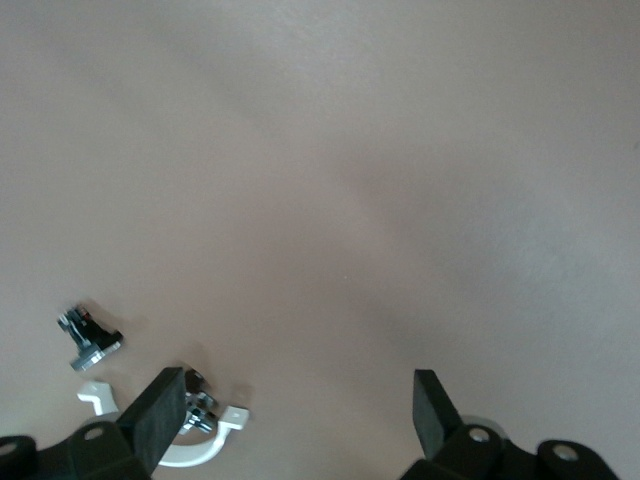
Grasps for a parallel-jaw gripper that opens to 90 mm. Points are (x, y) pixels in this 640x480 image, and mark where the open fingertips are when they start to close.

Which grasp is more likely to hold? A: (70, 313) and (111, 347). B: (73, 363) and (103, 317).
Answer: B

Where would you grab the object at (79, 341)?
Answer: [[51, 315], [116, 359]]

